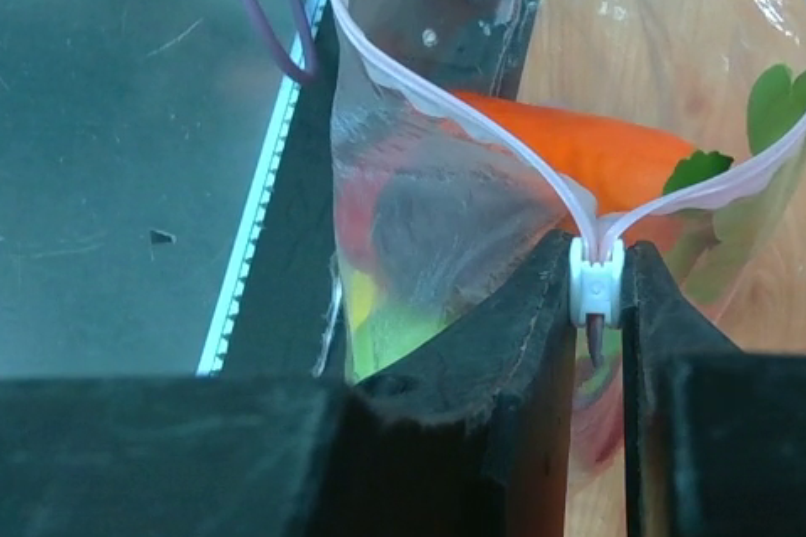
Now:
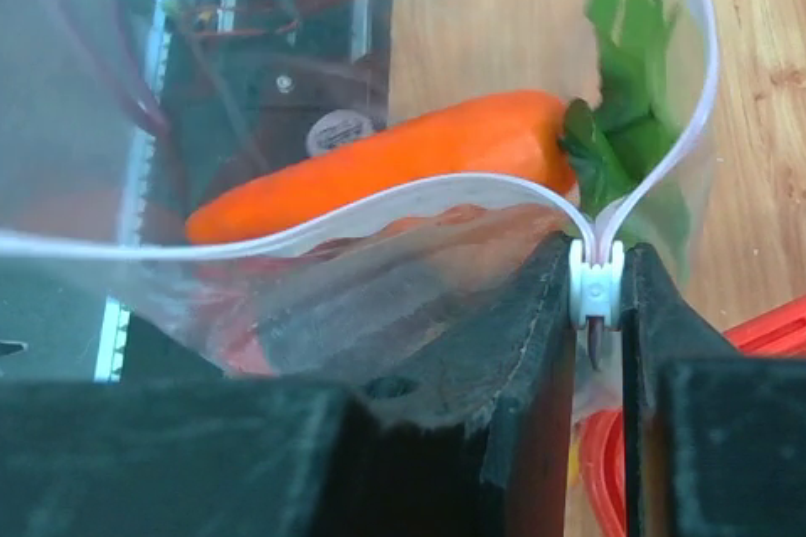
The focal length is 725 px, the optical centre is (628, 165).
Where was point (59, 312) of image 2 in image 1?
[204, 214]
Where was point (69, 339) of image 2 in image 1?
[209, 241]
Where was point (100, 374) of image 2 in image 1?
[228, 279]
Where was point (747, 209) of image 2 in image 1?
out of view
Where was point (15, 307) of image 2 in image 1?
[171, 202]
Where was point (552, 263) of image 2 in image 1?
on the gripper
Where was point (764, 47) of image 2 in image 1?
out of view
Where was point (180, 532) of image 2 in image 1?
on the gripper
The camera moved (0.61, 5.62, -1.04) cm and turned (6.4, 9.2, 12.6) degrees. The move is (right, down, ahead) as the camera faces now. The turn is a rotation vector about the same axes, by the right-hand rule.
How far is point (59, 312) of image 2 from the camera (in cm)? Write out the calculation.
Match in image 1: (204, 214)
Lens distortion: too large to triangulate
Depth: about 37.9 cm
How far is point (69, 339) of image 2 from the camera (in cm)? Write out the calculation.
Match in image 1: (209, 241)
Lens distortion: too large to triangulate
Depth: about 37.5 cm
